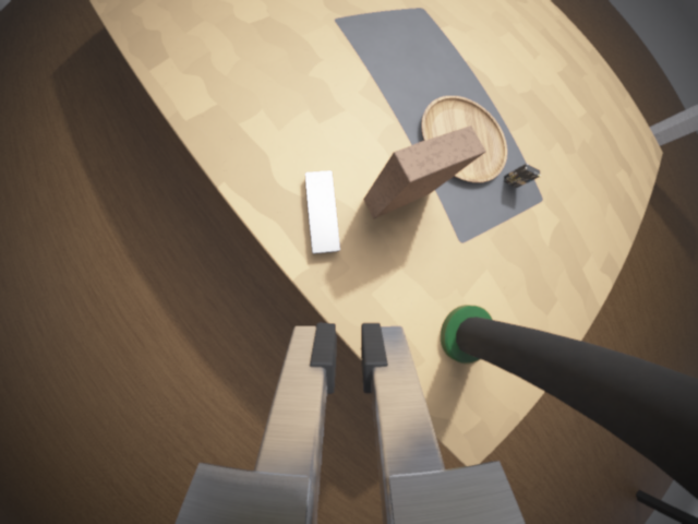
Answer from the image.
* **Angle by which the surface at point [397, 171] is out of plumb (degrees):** 1
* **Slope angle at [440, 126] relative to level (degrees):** 0
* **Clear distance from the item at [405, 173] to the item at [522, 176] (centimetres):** 14.8
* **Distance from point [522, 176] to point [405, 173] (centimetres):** 28.4
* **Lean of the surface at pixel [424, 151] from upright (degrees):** 90
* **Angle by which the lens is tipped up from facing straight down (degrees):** 9
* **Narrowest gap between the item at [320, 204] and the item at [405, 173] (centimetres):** 4.3
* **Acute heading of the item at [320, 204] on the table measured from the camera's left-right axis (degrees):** 84
